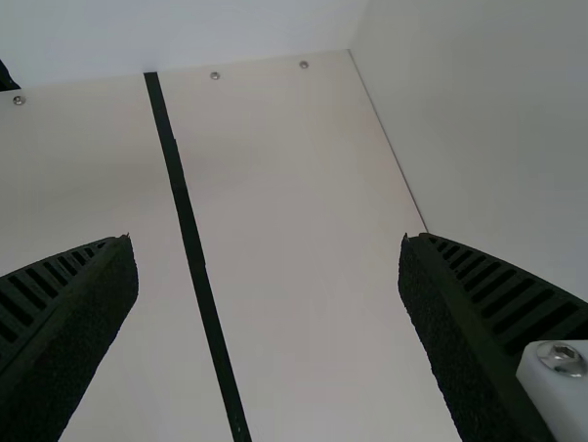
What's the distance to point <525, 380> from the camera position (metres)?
Estimated at 0.061 m.

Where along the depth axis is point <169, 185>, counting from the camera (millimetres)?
It's roughly 490 mm from the lens.

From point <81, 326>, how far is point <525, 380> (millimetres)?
Close to 86 mm.

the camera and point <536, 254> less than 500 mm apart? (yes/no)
Yes

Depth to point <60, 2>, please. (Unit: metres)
It's roughly 0.416 m from the lens.

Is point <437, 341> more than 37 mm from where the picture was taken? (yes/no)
Yes

